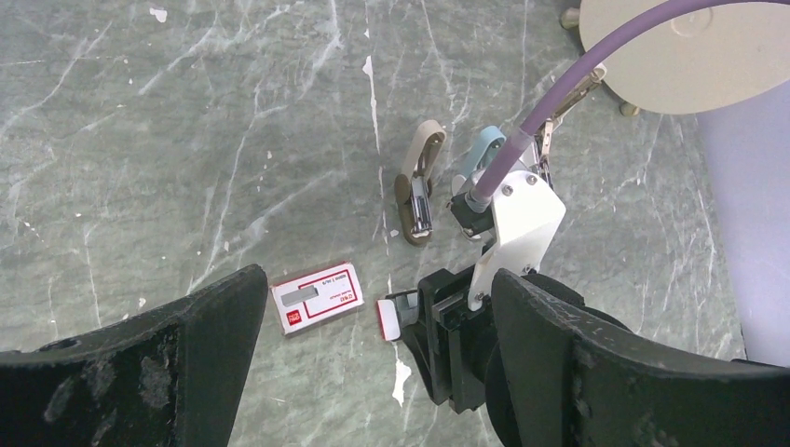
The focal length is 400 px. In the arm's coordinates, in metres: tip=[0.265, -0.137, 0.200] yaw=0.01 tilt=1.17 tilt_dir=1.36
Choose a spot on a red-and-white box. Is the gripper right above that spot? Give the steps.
Red-and-white box: at (314, 297)
Where the gripper would land: (278, 295)
Gap right in the picture ≈ 0.028 m
Gap up in the picture ≈ 0.000 m
Picture right, in the arm's axes = (cos(yaw), sin(yaw)) = (cos(0.01), sin(0.01)) = (1.000, 0.010)
Picture up, in the arm's axes = (-sin(yaw), cos(yaw)) = (-0.010, 1.000)
Move = gap right × picture right + gap up × picture up = 0.028 × (1.000, 0.010) + 0.000 × (-0.010, 1.000) = (0.028, 0.000) m
Target = tip + move = (0.265, -0.137) + (0.028, 0.000) = (0.293, -0.137) m
Distance to move = √(0.028² + 0.000²) = 0.028 m
Lined up (within 0.02 m)? 0.028 ≥ 0.02, so no
